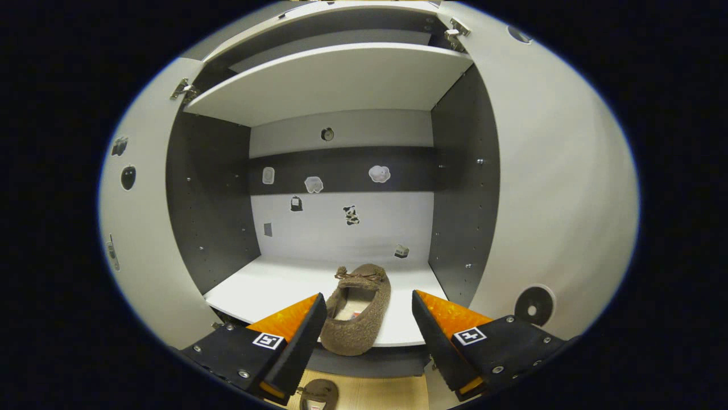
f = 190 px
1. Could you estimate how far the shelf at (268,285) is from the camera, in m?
0.346 metres
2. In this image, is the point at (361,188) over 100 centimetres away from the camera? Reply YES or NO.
NO
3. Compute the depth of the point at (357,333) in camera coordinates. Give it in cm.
16.3 centimetres
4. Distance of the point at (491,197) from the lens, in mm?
164 millimetres
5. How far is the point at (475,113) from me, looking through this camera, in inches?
6.6 inches
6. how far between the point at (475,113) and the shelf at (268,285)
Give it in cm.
53.0 centimetres
